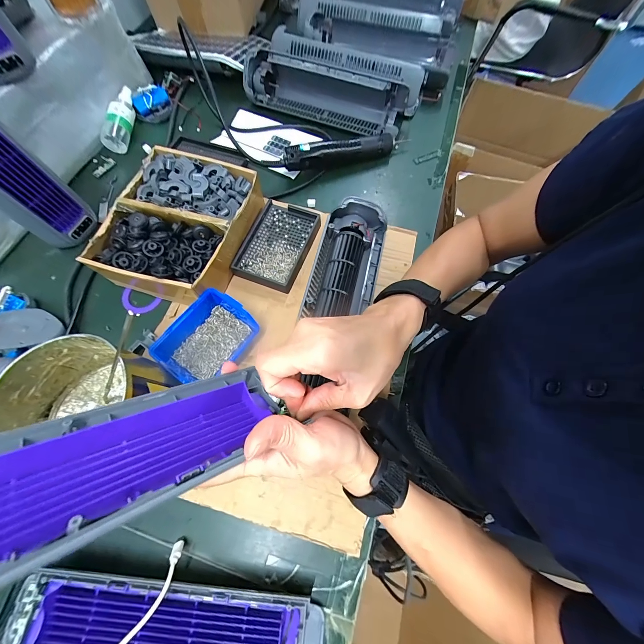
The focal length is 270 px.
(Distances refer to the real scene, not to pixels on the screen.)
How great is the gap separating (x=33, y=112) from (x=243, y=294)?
43.2 cm

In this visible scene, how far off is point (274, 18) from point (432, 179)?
0.636 m

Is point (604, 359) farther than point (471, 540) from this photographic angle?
No

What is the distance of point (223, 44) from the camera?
56.1 cm

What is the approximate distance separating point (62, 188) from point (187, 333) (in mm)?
281

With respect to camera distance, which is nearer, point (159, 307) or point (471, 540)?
point (471, 540)

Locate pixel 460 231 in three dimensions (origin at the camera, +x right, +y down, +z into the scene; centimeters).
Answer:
(15.7, -10.3, 31.0)

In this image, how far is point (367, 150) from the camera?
0.479m

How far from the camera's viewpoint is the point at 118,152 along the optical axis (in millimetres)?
506

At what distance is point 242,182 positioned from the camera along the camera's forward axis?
392 mm

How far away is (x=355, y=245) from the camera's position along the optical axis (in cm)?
37.0

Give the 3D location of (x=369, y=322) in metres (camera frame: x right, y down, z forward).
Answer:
(0.038, 0.000, 0.216)

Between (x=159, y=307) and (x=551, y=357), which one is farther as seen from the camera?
(x=159, y=307)

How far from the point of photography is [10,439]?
15.5 cm

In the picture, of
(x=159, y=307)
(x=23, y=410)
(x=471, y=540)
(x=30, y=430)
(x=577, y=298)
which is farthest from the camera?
(x=159, y=307)

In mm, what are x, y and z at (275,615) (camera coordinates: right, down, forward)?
(-45, 284, 264)

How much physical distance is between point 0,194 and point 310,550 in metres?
0.555

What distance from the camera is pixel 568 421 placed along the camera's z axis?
17.8cm

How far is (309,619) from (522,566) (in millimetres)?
204

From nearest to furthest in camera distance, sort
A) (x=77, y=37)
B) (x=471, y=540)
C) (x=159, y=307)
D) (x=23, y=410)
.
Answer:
(x=471, y=540) < (x=23, y=410) < (x=159, y=307) < (x=77, y=37)

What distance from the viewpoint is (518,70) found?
1167mm

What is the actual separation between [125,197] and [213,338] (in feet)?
0.776

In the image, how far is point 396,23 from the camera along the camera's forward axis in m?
0.623
